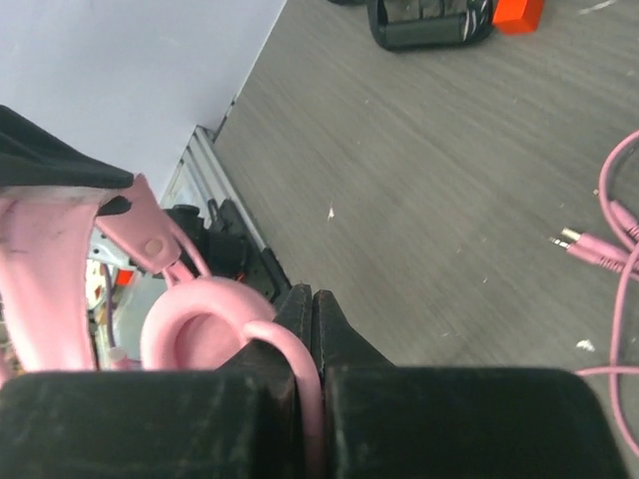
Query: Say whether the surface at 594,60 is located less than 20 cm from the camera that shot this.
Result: no
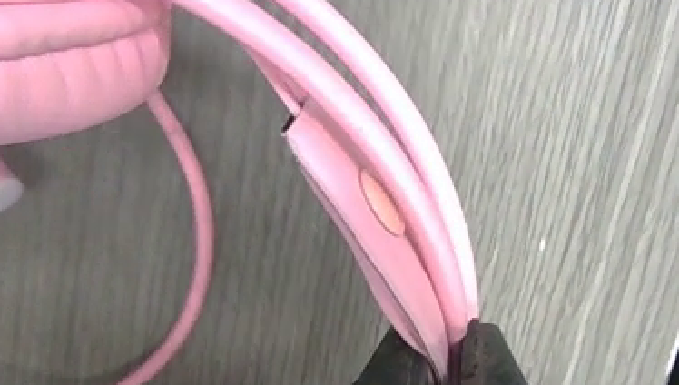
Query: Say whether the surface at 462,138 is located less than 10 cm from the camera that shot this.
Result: no
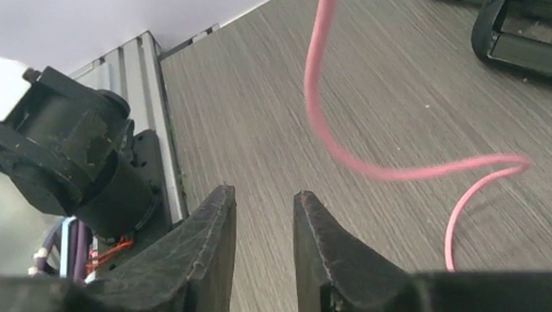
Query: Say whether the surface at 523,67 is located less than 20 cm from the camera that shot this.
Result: no
